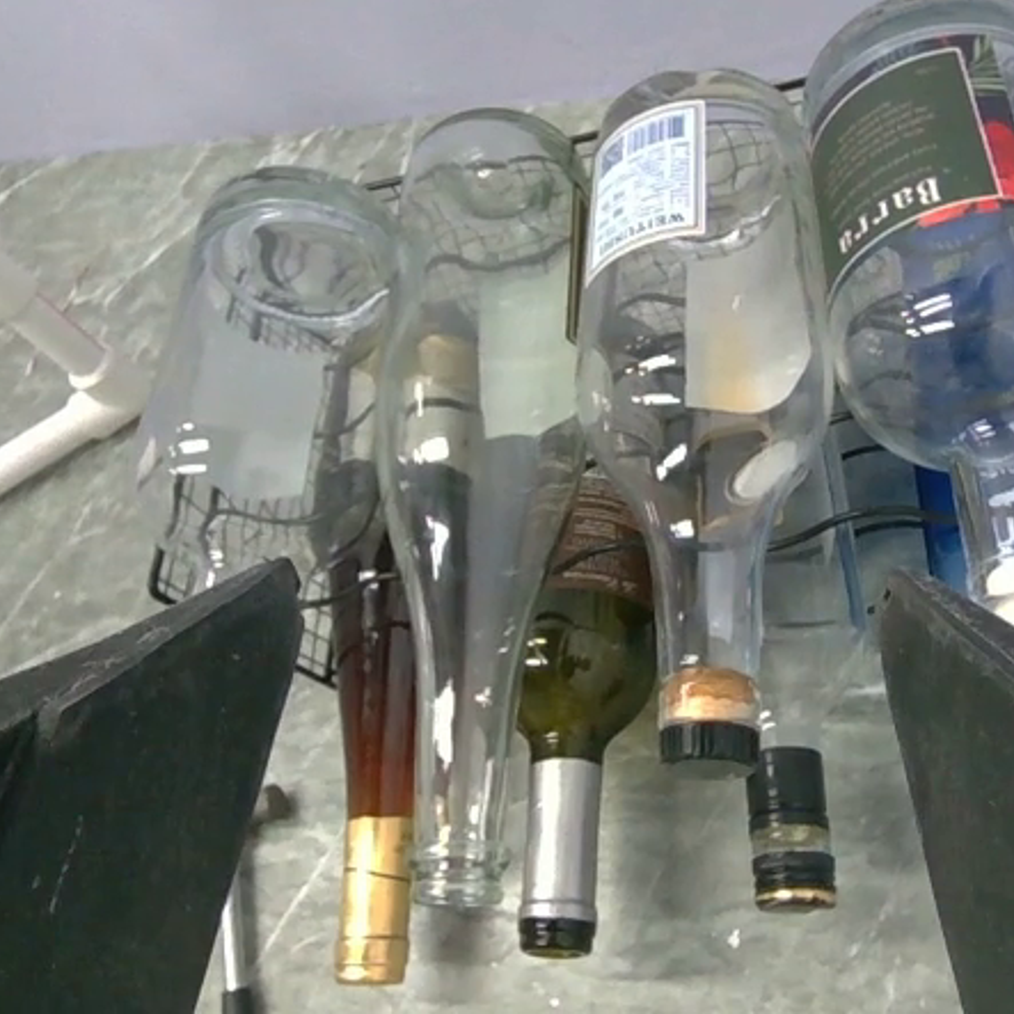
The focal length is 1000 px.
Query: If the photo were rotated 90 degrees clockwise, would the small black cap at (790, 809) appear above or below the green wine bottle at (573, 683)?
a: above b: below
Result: b: below
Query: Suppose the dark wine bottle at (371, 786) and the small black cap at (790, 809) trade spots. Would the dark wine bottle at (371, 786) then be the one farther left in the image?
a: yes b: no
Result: b: no
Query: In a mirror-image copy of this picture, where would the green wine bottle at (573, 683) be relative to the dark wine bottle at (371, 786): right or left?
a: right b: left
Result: b: left
